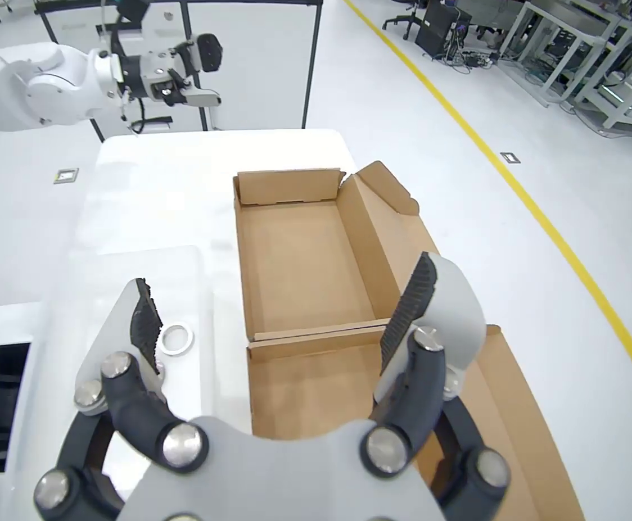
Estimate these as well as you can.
real distance the surface at (x=7, y=185) to the surface at (x=66, y=356) - 1.75 metres.
farther item, the surface at (x=539, y=7) vs the surface at (x=66, y=356) - The surface at (x=539, y=7).
farther from lens, the surface at (x=7, y=185) or the surface at (x=411, y=51) - The surface at (x=411, y=51).
the surface at (x=232, y=256) distance to camera - 0.47 metres.
the surface at (x=366, y=9) camera distance - 3.49 metres.
